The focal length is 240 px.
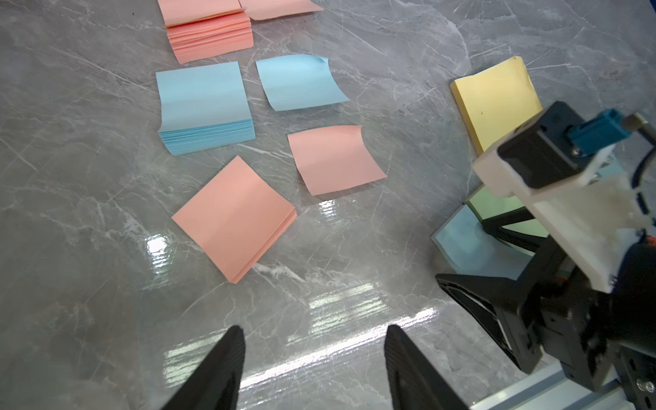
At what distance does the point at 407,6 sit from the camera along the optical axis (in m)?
0.30

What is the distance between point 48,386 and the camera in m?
0.17

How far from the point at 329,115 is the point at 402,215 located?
0.12 meters

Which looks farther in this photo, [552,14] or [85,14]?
[552,14]

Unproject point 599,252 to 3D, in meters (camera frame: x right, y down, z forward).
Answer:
(0.139, 0.023, 0.134)

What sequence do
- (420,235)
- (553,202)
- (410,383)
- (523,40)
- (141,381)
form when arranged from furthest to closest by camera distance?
1. (523,40)
2. (420,235)
3. (141,381)
4. (553,202)
5. (410,383)

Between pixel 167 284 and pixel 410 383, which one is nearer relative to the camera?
pixel 410 383

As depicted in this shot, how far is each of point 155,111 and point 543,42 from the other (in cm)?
48.7

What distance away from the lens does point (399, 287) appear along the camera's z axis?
0.24 metres

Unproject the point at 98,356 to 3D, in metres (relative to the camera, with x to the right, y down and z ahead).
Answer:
(-0.178, 0.110, 0.182)

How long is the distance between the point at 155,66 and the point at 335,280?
26.0 centimetres

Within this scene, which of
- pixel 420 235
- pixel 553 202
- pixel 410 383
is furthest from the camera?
pixel 420 235

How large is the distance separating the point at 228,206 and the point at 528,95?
1.115 ft

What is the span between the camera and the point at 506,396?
0.25m

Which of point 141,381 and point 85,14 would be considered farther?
point 85,14

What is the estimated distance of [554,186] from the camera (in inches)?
5.23

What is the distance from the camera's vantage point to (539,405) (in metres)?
0.26

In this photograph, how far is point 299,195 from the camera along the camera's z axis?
238mm

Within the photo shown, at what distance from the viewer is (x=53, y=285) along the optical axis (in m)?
0.18

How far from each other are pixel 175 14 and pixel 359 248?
28.4 centimetres

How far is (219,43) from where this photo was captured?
0.23 meters

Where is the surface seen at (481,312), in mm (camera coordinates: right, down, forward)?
(122, 80, 204)

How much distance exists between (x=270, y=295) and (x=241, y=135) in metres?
0.14
